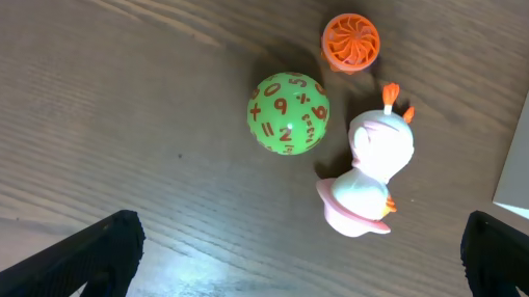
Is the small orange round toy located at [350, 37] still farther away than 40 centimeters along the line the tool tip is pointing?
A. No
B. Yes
A

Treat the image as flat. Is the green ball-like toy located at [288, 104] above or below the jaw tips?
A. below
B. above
B

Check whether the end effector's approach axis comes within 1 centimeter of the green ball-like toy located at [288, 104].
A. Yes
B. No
B

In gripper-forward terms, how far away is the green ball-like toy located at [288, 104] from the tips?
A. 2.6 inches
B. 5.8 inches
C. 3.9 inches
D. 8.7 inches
B

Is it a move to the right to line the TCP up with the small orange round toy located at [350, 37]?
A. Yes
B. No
A

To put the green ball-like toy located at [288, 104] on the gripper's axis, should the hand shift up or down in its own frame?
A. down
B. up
A

